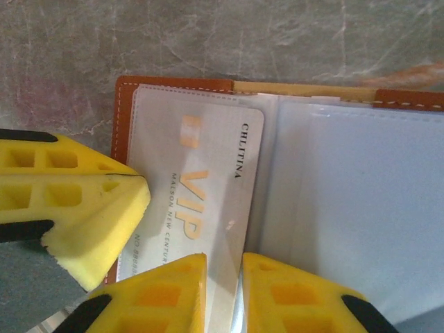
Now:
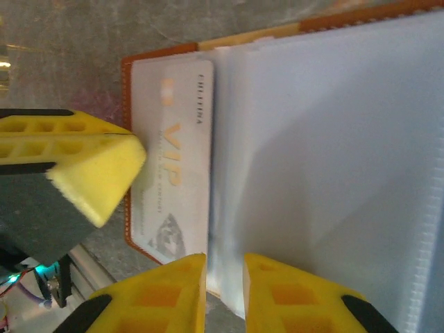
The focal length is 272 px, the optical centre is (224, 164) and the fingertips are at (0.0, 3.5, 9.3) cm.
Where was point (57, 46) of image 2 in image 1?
[23, 35]
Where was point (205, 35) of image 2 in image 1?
[233, 69]
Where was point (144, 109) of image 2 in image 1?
[151, 143]
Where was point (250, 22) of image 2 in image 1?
[293, 68]
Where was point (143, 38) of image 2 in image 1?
[148, 53]
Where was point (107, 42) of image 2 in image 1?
[98, 46]
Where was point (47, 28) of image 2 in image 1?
[10, 10]
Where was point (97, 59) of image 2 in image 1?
[80, 62]
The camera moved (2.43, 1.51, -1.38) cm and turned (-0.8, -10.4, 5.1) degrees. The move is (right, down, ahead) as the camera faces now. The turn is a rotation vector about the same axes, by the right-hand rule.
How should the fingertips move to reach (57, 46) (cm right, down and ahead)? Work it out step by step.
Same point in image 1: (23, 35)
Lens distortion: small
Without the rotation = (23, 35) rotated by (0.8, 10.4, -5.1) degrees = (81, 59)
Shift in x = 81 - 57 = 24 px
Pixels from centre = 81 - 224 = -143 px
Depth = (focal length × move right - pixels from centre × move ahead) / shift = (272 × 2.43 - (-143) × (-1.38)) / 24 = (660.96 - 197.34) / 24 = 463.62 / 24 = 19.3 cm
Right of the camera ≈ -12.0 cm
Down from the camera ≈ -8.4 cm
Offset = (right, down, depth) - fingertips = (-12.0, -8.4, 19.3) - (0.0, 3.5, 9.3) = (-12.0, -11.9, 10.0) cm
Between the fingers? no
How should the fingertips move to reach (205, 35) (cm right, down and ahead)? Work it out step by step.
Same point in image 1: (233, 69)
Lens distortion: small
Without the rotation = (233, 69) rotated by (0.8, 10.4, -5.1) degrees = (274, 60)
Shift in x = 274 - 205 = 69 px
Pixels from centre = 274 - 224 = 50 px
Depth = (focal length × move right - pixels from centre × move ahead) / shift = (272 × 2.43 - 50 × (-1.38)) / 69 = (660.96 - (-69)) / 69 = 729.96 / 69 = 10.6 cm
Right of the camera = (x - centre x) × depth / focal length = (205 - 224) × 10.6 / 272 = -0.7 cm
Down from the camera = (y - centre y) × depth / focal length = (35 - 164) × 10.6 / 272 = -5.0 cm
Offset = (right, down, depth) - fingertips = (-0.7, -5.0, 10.6) - (0.0, 3.5, 9.3) = (-0.7, -8.5, 1.3) cm
Between the fingers? no
